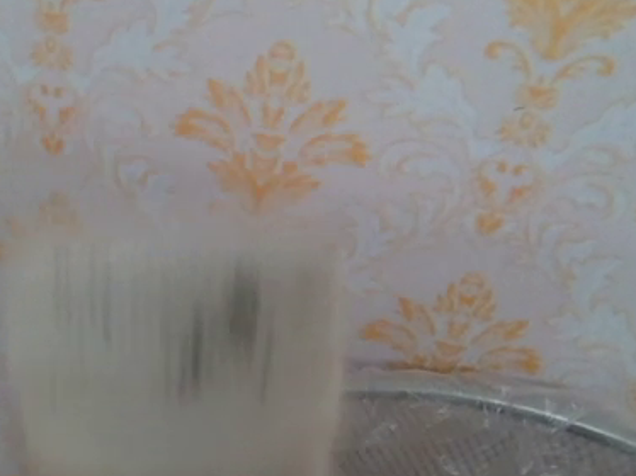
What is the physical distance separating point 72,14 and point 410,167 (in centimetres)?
11.2

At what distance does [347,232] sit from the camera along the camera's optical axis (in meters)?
0.222

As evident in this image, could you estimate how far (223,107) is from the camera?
0.208 m

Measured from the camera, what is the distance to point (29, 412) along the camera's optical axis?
267 mm

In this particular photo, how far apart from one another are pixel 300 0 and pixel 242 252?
0.081 metres

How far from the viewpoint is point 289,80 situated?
203mm

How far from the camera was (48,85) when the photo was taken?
209 millimetres

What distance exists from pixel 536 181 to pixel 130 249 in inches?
5.23

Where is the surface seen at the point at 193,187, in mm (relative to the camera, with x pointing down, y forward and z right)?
(-17, 220, -41)

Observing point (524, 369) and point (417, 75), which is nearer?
point (417, 75)

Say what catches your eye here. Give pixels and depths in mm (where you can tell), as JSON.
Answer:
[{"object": "blurred bottle", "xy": [177, 383]}, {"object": "bin", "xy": [502, 468], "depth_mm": 224}]

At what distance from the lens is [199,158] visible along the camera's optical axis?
21.5cm

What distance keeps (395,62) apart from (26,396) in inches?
7.70

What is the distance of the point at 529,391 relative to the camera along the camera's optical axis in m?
0.229

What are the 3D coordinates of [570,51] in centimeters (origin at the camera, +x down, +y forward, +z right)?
(-4.9, 19.4, 6.6)

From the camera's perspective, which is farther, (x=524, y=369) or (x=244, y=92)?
(x=524, y=369)

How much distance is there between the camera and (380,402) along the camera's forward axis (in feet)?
0.710

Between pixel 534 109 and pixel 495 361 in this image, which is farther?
pixel 495 361
